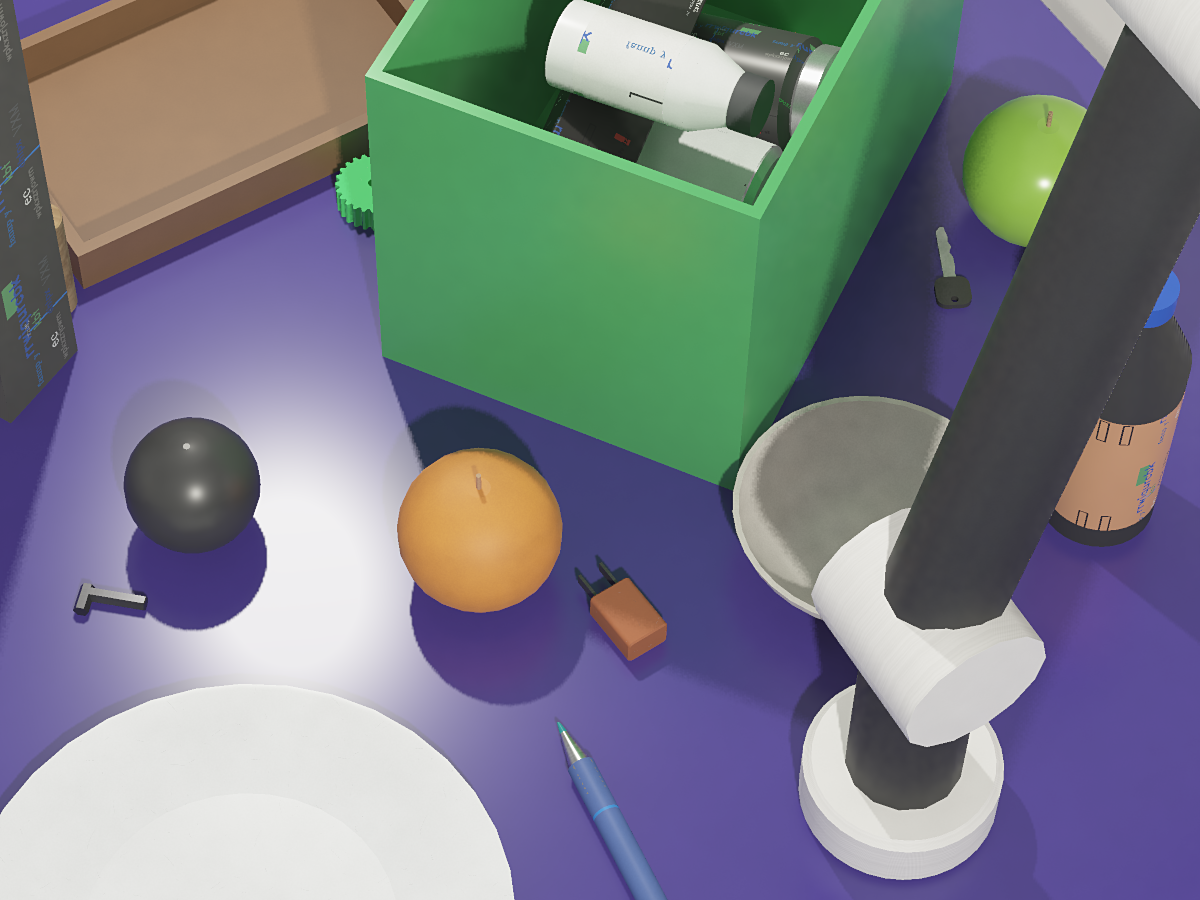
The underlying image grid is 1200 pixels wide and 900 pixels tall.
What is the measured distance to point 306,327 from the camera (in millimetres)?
1774

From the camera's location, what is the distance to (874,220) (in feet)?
5.93

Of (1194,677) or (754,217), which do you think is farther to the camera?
(1194,677)

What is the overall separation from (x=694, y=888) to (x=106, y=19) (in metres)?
0.61

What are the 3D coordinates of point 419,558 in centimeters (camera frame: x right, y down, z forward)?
(-8.7, 5.2, 163.4)

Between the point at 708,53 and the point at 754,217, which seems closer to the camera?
the point at 754,217

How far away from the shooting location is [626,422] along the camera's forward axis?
5.623ft

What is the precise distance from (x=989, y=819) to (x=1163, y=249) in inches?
15.51

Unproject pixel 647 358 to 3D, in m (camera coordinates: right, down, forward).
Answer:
(0.023, -0.045, 1.662)

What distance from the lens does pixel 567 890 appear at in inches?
62.59

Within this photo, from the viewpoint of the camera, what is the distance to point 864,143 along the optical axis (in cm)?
170.5

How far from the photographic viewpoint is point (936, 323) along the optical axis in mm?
1782

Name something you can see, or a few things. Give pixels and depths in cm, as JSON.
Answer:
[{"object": "hex key", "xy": [106, 598], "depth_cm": 167.0}]

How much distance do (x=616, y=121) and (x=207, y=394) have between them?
0.830 feet

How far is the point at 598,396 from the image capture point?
1707 millimetres

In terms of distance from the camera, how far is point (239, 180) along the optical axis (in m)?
1.79

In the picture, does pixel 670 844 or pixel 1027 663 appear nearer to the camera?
pixel 1027 663

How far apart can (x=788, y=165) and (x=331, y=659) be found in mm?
334
